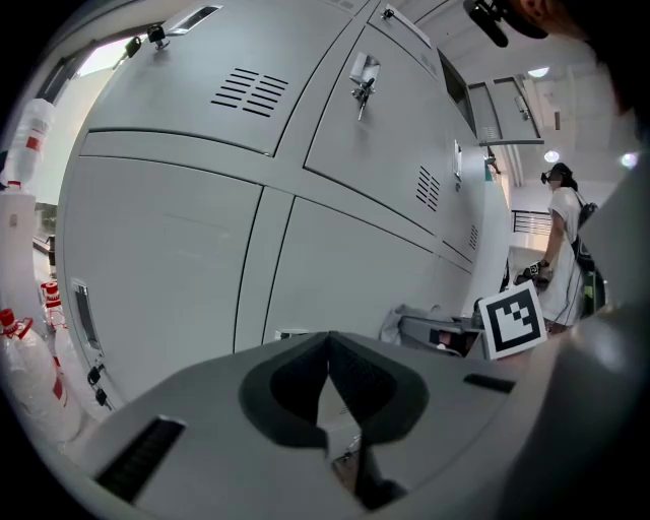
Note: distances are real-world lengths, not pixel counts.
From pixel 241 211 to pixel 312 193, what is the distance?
0.07 meters

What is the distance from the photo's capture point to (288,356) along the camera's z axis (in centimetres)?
7.1

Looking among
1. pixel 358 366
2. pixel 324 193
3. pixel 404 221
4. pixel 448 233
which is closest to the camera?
pixel 358 366

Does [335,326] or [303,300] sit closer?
[303,300]

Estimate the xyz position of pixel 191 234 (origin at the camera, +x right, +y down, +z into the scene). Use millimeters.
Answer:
(-119, -23, 110)

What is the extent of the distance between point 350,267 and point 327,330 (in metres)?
0.09

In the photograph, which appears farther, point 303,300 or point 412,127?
point 412,127

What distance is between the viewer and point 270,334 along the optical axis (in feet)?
0.51

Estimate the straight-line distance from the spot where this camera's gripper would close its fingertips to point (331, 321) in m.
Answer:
0.08

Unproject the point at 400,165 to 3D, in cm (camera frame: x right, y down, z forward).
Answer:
(10.8, -13.8, 19.0)

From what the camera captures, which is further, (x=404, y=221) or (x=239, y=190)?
(x=404, y=221)

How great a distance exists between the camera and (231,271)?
13.0 cm

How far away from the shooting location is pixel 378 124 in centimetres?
16.4

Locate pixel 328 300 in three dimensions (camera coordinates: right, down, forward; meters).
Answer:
(0.003, 0.048, 0.178)

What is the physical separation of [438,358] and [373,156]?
0.698 ft

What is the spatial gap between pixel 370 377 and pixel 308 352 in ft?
0.12

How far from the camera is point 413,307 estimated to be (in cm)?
25.6

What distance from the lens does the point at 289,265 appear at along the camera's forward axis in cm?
15.2

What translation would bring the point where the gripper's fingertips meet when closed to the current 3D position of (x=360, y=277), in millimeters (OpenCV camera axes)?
(35, -30, 81)

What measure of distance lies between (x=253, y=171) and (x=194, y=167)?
0.182 ft

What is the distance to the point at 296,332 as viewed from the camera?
168mm

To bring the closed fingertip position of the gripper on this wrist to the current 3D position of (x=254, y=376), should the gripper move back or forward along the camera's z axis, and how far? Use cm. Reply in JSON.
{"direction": "back", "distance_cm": 5.7}

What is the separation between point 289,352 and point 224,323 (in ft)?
0.34

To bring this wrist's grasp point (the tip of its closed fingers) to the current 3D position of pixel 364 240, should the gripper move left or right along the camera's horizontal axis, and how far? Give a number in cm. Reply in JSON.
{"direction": "right", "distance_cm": 3.9}

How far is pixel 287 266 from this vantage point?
0.15m

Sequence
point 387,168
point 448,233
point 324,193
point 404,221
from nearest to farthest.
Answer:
point 324,193
point 387,168
point 404,221
point 448,233

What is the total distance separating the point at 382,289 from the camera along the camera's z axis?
0.695 feet
